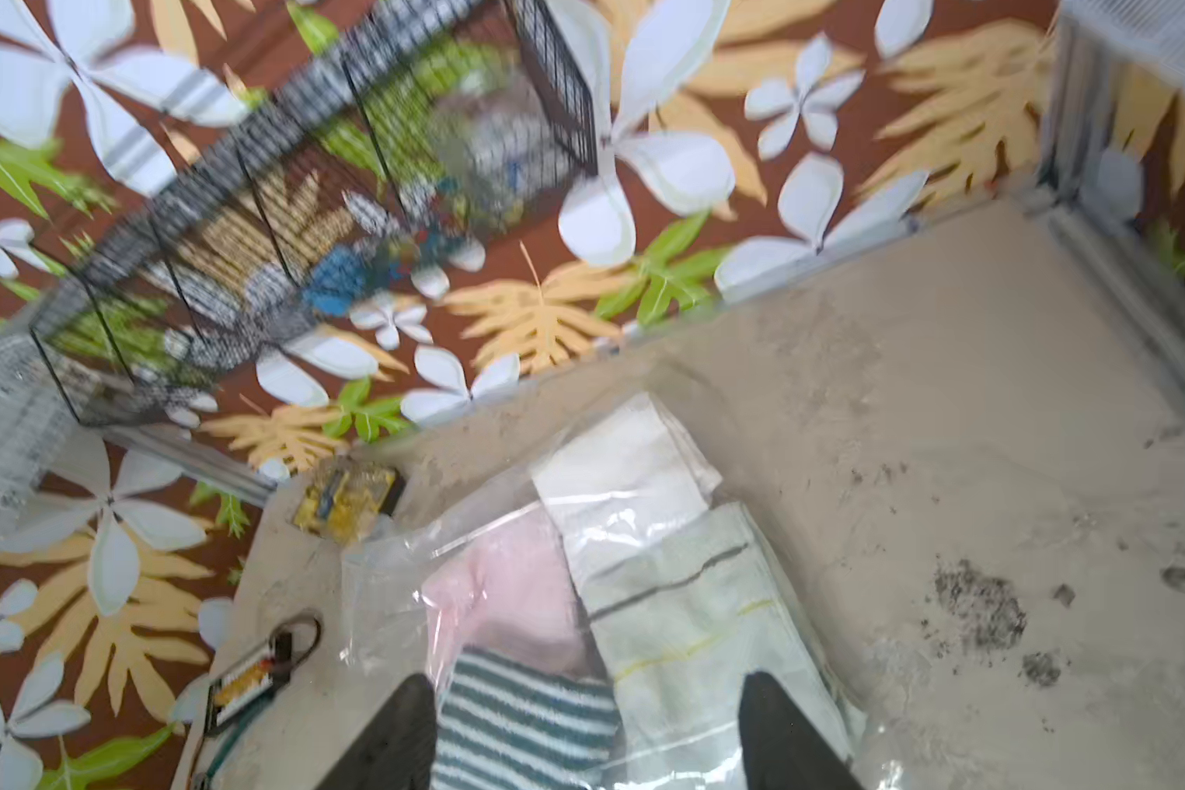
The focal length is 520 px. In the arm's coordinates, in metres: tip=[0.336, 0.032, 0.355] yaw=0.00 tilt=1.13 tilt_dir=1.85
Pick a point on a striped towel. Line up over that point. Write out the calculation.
Striped towel: pixel (528, 727)
Where the gripper would land: (853, 765)
Error right in the image: about -0.223 m
Error up in the image: about 0.023 m
Image right, in the arm's axes = (cos(yaw), sin(yaw)) = (cos(0.00), sin(0.00)) = (1.000, 0.000)
Image up, in the arm's axes = (-sin(yaw), cos(yaw)) = (0.000, 1.000)
Move = error right * image right + error up * image up = -0.223 * (1.000, 0.000) + 0.023 * (0.000, 1.000) = (-0.223, 0.023) m
New position = tip + move = (0.336, 0.032) + (-0.223, 0.023) = (0.113, 0.055) m
Length of the move = sqrt((-0.223)^2 + 0.023^2) = 0.224 m
Already lined up (within 0.02 m)? 0.224 >= 0.02, so no
